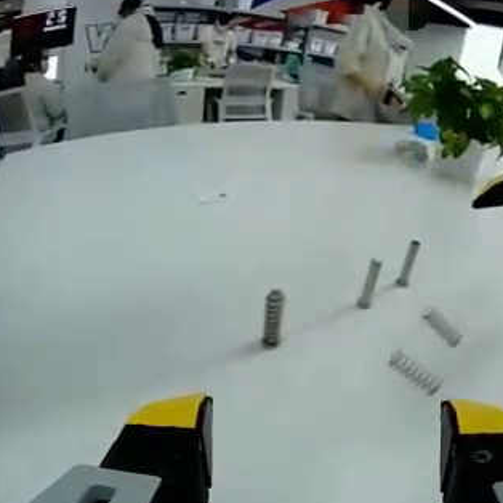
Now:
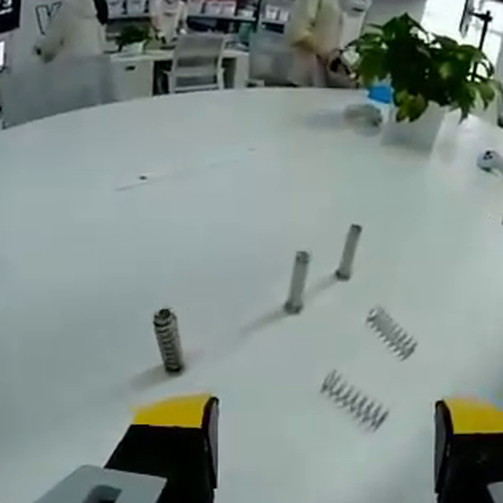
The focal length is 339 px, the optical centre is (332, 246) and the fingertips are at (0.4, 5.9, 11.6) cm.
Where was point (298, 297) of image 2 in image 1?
[369, 296]
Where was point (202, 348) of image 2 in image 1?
[293, 329]
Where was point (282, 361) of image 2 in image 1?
[357, 342]
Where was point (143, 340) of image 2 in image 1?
[236, 323]
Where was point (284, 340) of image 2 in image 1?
[356, 329]
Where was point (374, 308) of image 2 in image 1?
[428, 308]
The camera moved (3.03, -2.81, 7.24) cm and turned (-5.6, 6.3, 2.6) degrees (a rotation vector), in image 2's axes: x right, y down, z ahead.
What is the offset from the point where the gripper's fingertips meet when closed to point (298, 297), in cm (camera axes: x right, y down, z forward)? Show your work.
Match in image 1: (369, 296)
Lens distortion: small
Corrected for the turn = (369, 296) rotated by (5.6, -6.3, -2.6) degrees = (333, 261)
Shift in y = 261 - 297 = -36 px
Pixels from centre = 261 - 246 = 15 px
Depth = (focal length * move down - pixels from centre * move ahead) / shift = (339 * (-2.81) - 15 * 7.24) / (-36) = (-952.59 - 108.6) / (-36) = -1061.19 / (-36) = 29.5 cm
Right of the camera = (x - centre x) * depth / focal length = (298 - 332) * 29.5 / 339 = -3.0 cm
Down from the camera = (y - centre y) * depth / focal length = (297 - 246) * 29.5 / 339 = 4.4 cm
Offset = (right, down, depth) - fingertips = (-3.0, 4.4, 29.5) - (0.4, 5.9, 11.6) = (-3.4, -1.5, 17.9) cm
Between the fingers? no
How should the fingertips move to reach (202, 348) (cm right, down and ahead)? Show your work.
Match in image 1: (293, 329)
Lens distortion: too large to triangulate
Depth ≈ 24.0 cm
Right of the camera ≈ -10.0 cm
Down from the camera ≈ 7.8 cm
Offset = (right, down, depth) - fingertips = (-10.0, 7.8, 24.0) - (0.4, 5.9, 11.6) = (-10.4, 1.9, 12.4) cm
Between the fingers? no
